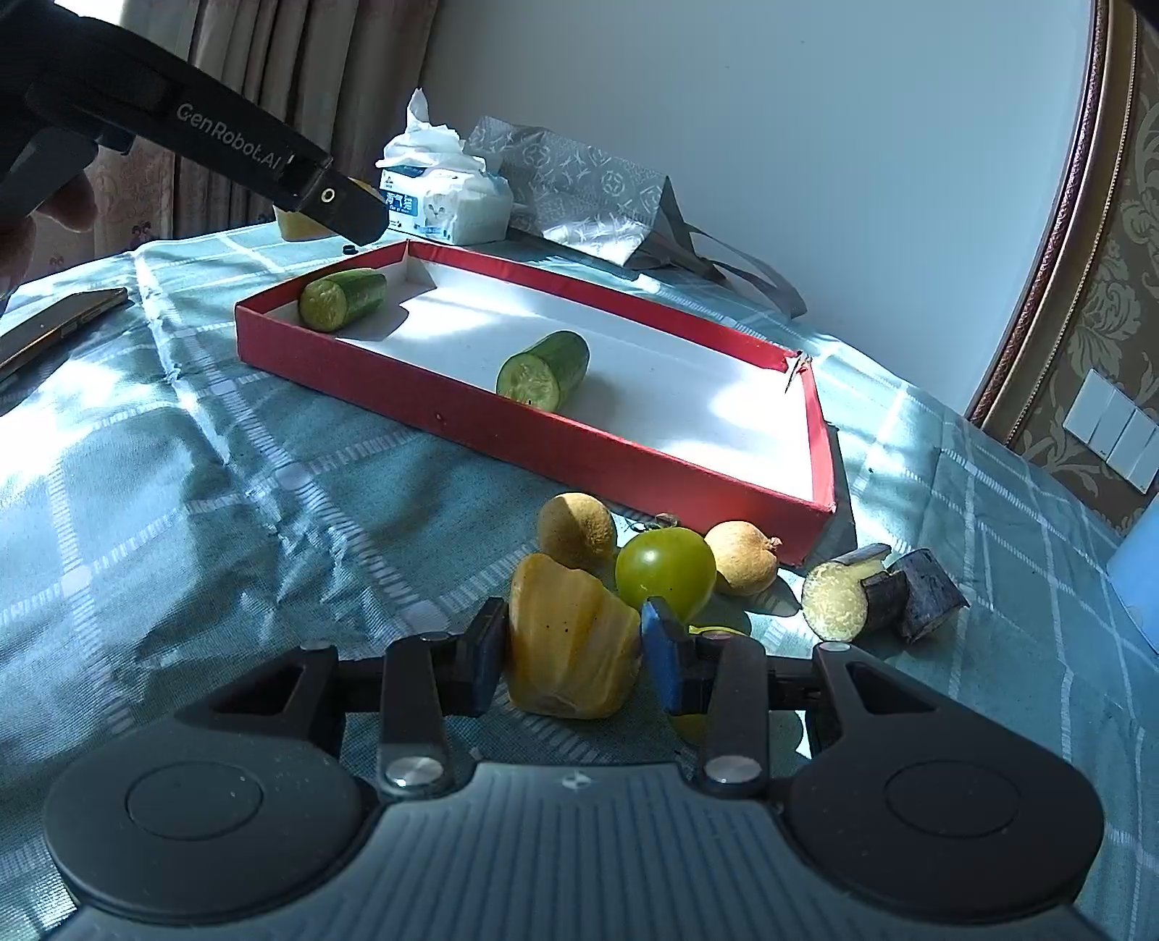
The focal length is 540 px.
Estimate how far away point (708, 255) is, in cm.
62.0
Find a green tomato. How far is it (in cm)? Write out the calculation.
Pixel: (665, 568)
Endpoints: (619, 553), (713, 586)
Size in pixels = √((713 - 619)² + (586 - 553)²) = 100 px
Actual size ≈ 3.4 cm
Distance from the camera = focal length × actual size / size in pixels = 540 × 3.4 / 100 = 18.4 cm
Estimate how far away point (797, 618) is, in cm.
20.4
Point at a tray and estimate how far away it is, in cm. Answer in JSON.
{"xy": [551, 441], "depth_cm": 22.5}
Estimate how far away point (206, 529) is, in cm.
16.6
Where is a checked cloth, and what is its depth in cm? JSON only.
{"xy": [218, 470], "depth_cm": 19.2}
